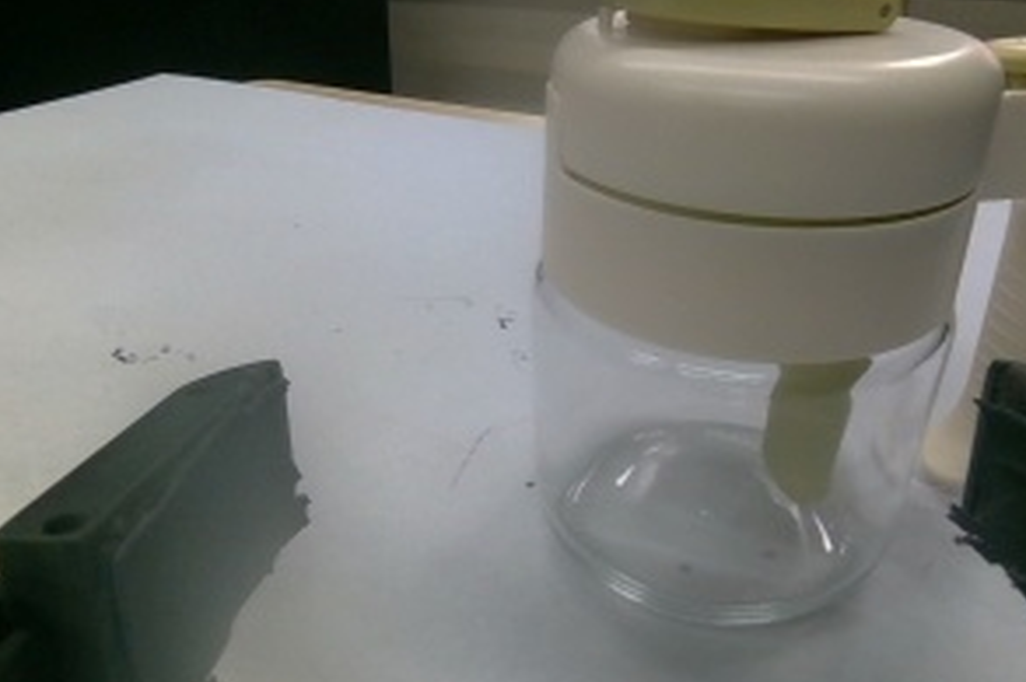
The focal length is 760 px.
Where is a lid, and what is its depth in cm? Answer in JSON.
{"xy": [758, 103], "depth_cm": 10.9}
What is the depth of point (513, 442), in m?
0.217
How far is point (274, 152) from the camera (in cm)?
44.6
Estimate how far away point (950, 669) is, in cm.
15.5
